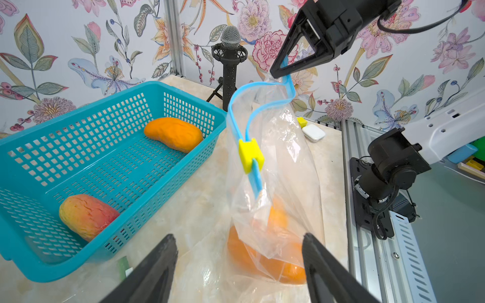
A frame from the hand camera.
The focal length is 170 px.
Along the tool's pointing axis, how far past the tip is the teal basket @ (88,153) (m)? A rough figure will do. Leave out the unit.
0.26
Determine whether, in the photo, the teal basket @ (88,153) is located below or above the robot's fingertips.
Above
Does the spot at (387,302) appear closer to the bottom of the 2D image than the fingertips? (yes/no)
Yes
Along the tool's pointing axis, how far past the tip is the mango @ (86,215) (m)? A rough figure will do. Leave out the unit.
0.12
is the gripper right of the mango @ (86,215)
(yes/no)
Yes
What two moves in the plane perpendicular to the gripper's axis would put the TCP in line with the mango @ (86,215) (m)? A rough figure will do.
left 0.23, down 0.11
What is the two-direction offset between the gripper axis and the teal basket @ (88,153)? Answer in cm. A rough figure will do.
left 32, down 9
